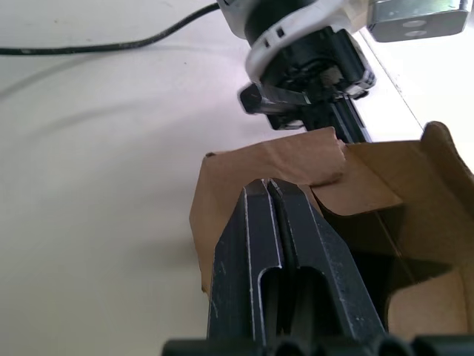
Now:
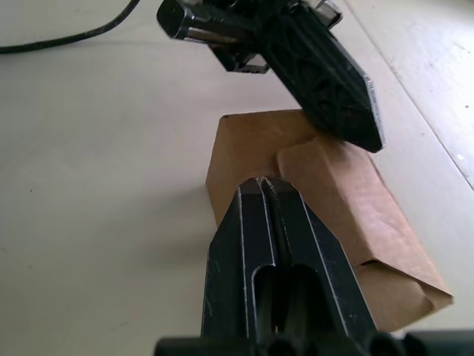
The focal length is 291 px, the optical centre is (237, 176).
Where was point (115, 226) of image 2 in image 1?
[81, 275]
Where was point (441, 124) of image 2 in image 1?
hidden
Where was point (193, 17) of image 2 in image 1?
moved
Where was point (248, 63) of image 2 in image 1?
moved
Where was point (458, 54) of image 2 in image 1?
[464, 72]
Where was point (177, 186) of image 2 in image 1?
[155, 225]
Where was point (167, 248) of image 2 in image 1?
[140, 301]
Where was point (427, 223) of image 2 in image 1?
hidden
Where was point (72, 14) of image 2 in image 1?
[47, 23]
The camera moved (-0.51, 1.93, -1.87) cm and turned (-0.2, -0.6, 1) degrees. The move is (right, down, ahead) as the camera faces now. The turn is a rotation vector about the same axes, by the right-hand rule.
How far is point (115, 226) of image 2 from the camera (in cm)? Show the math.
Match in image 1: (81, 275)
Lens distortion: small
Without the rotation = (81, 275) rotated by (0.2, 0.6, -1) degrees = (87, 276)
Shift in y = 276 - 226 = 50 px
Pixels from centre = 276 - 176 = 100 px
Depth = (focal length × move down - pixels from centre × move ahead) / shift = (291 × 1.93 - 100 × (-1.87)) / 50 = (561.63 - (-187)) / 50 = 748.63 / 50 = 15.0 cm
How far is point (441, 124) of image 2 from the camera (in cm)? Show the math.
Match in image 1: hidden, so can't triangulate
Estimated depth ≈ 24.4 cm
